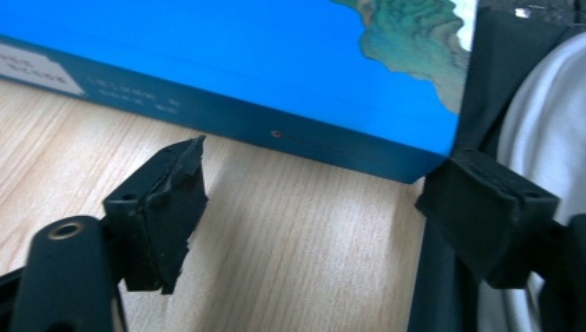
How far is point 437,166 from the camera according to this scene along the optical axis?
8.0cm

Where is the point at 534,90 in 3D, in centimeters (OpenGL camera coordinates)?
(13.3, 4.2, -16.4)

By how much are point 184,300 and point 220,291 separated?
1.1 cm

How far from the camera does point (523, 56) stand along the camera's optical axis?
216 mm

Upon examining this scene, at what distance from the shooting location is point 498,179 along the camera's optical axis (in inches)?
2.71

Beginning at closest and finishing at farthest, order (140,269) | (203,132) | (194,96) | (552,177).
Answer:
(140,269) → (194,96) → (203,132) → (552,177)

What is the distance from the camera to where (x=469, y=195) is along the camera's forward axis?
0.072 meters

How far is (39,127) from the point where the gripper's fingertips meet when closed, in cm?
10.6

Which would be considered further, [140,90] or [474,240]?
[140,90]

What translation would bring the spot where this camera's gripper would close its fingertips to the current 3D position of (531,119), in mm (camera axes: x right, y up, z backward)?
(112, 26, -41)

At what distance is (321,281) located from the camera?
9.3 cm

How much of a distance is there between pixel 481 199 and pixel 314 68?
55 mm

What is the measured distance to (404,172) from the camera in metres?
0.095

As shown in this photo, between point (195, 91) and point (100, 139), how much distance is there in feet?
0.165

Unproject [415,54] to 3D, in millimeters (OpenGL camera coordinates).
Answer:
(36, 33, -88)

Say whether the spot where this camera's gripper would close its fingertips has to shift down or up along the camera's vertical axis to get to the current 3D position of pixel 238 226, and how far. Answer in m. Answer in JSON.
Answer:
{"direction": "down", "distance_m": 0.018}

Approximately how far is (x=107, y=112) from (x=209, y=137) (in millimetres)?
42

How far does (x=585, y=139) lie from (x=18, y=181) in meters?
0.225

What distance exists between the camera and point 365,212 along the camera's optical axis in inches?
3.99

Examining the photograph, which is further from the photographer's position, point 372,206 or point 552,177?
point 552,177

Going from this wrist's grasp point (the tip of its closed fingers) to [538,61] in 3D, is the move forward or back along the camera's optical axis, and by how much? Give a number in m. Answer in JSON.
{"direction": "forward", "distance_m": 0.101}

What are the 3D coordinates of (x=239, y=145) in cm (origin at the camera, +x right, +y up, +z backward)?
(-1.9, 0.7, -11.0)

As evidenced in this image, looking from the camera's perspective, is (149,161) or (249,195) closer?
(149,161)

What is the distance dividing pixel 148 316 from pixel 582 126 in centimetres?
18.8

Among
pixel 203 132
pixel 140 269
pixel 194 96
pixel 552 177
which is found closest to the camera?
pixel 140 269

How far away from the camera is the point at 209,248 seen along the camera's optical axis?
9.7cm

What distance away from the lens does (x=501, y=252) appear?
65 mm
